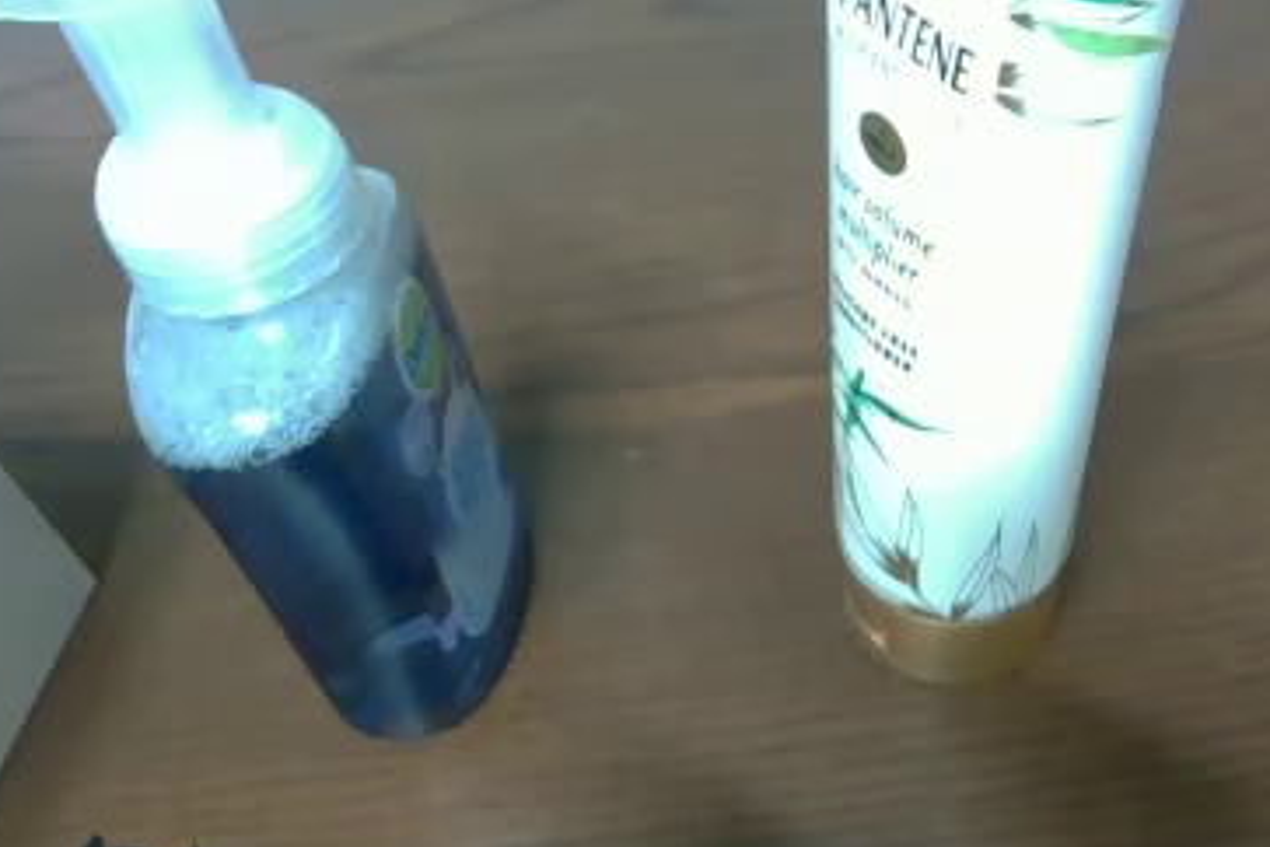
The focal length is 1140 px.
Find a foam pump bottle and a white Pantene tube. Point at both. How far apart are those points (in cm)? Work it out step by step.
Foam pump bottle: pixel (299, 379), depth: about 18.9 cm
White Pantene tube: pixel (998, 22), depth: about 13.9 cm
Difference in the image plane: about 11.1 cm
Depth difference = 18.9 - 13.9 = 5.0 cm
Straight-line distance = sqrt(difference in the image plane^2 + depth difference^2) = sqrt(11.1^2 + 5.0^2) = 12.2 cm
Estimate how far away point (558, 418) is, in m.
0.320
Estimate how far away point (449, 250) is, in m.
0.379
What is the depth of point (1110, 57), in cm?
14.2
